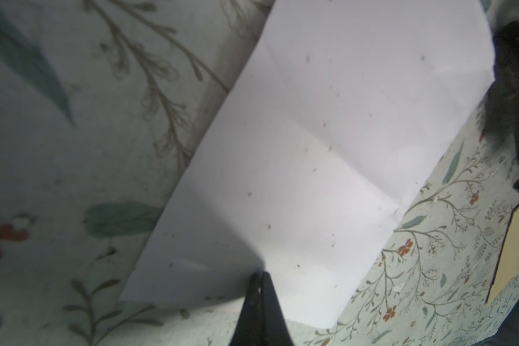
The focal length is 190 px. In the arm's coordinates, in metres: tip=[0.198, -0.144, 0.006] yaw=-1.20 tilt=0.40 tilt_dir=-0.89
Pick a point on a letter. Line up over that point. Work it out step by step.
Letter: pixel (312, 150)
Spot straight below the gripper: (255, 280)
Offset right in the picture ≈ 0.027 m
Offset up in the picture ≈ 0.060 m
Picture right, in the arm's axes = (cos(yaw), sin(yaw)) = (cos(-1.20), sin(-1.20)) = (0.362, -0.932)
Picture up, in the arm's axes = (-sin(yaw), cos(yaw)) = (0.932, 0.362)
Move = offset right × picture right + offset up × picture up = 0.027 × (0.362, -0.932) + 0.060 × (0.932, 0.362) = (0.066, -0.003) m
Goal = tip + move = (0.198, -0.144) + (0.066, -0.003) = (0.264, -0.147) m
Length of the move = √(0.066² + (-0.003)²) = 0.066 m
Lined up before the move (within 0.02 m)? 0.066 ≥ 0.02, so no
